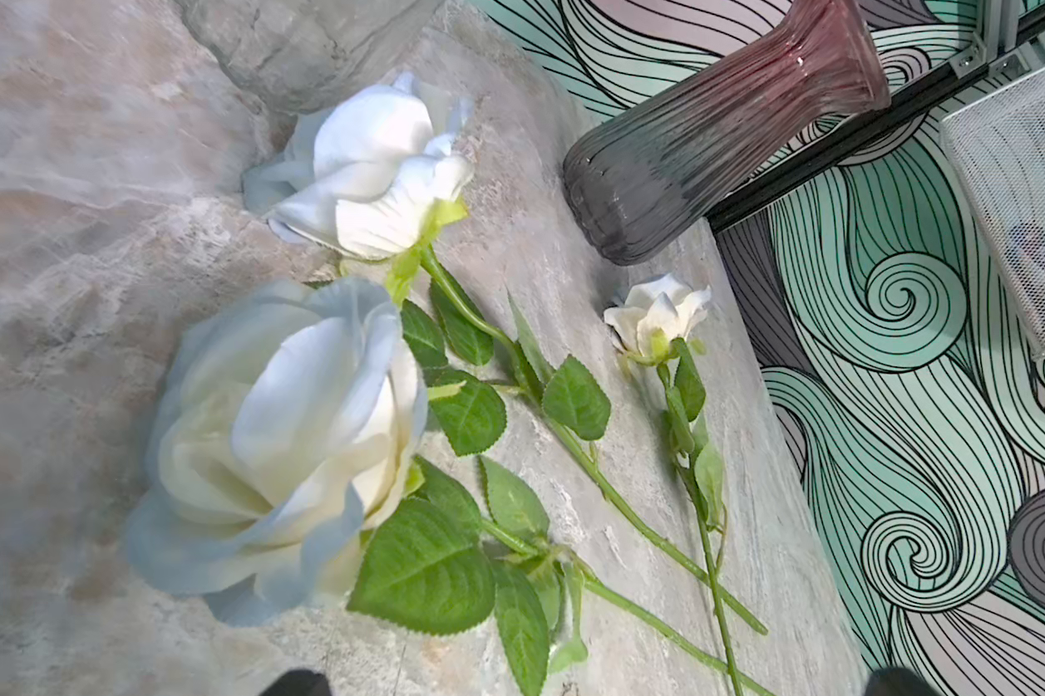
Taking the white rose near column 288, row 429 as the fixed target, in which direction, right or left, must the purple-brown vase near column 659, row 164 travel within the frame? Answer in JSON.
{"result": "left"}
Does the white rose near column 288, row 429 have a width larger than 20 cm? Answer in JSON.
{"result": false}
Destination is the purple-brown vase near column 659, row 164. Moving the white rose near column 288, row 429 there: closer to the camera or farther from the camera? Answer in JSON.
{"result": "farther"}
